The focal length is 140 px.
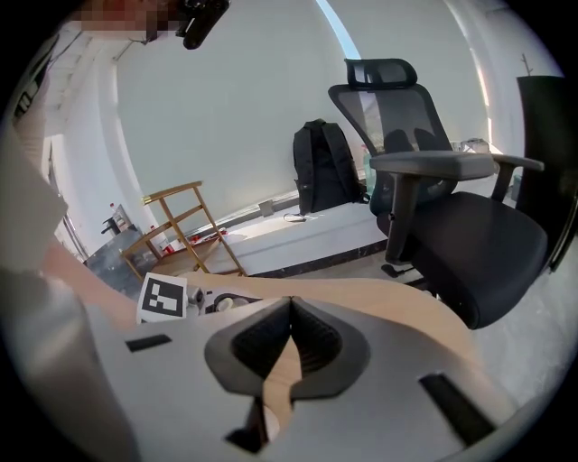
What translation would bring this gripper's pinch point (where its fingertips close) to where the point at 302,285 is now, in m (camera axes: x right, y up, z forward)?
(0.033, -0.074, 0.199)

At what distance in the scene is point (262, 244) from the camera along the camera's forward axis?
778mm

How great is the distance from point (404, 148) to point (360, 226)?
458mm

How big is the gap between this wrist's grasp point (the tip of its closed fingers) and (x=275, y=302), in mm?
9

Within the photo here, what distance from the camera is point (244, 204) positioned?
890mm

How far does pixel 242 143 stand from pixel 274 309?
89.5 centimetres

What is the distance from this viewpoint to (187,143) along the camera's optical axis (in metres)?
0.672

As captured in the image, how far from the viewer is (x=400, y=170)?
0.524 feet

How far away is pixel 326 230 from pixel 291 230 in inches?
7.78

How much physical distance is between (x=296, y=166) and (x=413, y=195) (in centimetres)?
58.5

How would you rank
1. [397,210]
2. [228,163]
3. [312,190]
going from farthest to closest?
[228,163] → [312,190] → [397,210]

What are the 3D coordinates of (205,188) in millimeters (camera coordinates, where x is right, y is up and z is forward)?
(-579, 292, 818)

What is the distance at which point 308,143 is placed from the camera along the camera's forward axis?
1.996ft

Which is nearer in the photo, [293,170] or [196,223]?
[293,170]

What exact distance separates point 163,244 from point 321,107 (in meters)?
1.470

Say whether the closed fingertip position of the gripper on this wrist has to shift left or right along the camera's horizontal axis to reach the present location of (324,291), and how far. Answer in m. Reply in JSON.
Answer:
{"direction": "right", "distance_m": 0.079}

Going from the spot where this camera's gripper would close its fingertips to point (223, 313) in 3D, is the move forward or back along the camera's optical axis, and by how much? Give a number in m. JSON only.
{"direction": "back", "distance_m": 0.036}

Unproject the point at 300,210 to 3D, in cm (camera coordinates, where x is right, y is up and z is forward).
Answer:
(5.5, 11.8, 78.2)

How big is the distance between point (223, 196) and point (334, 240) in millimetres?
772

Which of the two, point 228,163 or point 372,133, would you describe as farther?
point 228,163

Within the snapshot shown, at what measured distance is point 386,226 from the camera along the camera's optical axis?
41.2cm

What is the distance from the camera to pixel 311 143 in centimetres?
61.0

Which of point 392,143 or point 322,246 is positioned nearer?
point 392,143

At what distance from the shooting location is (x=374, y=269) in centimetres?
77.6

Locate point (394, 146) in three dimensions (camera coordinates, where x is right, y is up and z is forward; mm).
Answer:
(396, 325, 401)

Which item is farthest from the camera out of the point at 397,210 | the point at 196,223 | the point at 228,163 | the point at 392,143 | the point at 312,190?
the point at 196,223

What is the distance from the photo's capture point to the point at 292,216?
0.809 metres
